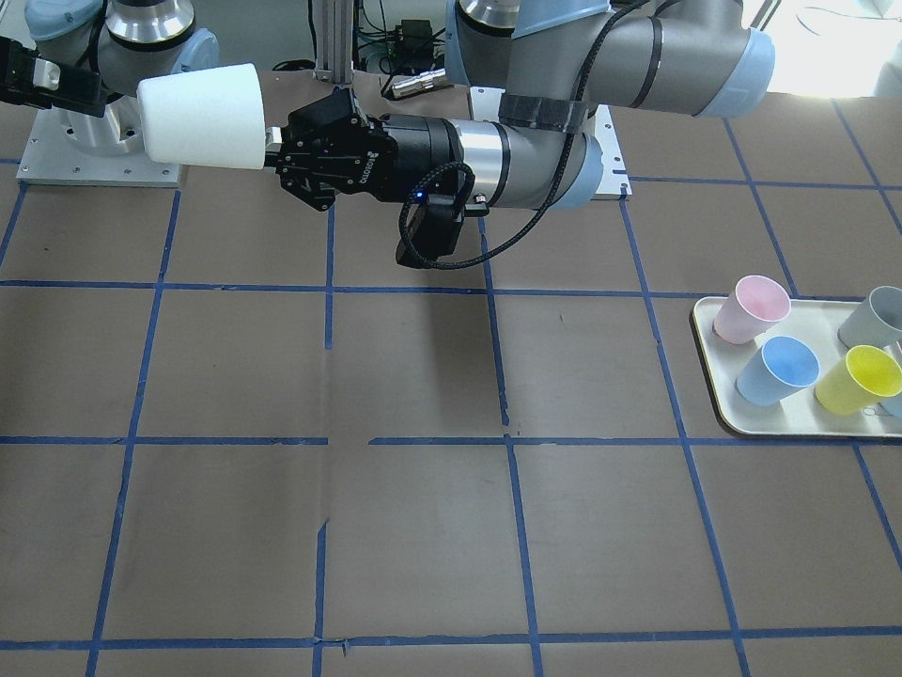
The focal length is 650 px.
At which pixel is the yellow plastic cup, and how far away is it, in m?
(864, 375), 0.882 m
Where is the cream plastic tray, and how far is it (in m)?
(800, 378), 0.873 m
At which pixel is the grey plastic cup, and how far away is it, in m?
(887, 316), 0.922 m
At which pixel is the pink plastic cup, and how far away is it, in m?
(755, 303), 0.938 m
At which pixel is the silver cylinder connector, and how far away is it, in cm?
(429, 80), 117.7 cm
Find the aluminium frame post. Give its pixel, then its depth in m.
(334, 19), 1.092 m
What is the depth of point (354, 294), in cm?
96.2
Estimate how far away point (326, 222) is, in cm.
102.8
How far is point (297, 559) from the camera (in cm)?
77.4
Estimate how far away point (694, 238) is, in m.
1.047
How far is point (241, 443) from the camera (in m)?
0.842
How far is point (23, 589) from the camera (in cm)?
74.6
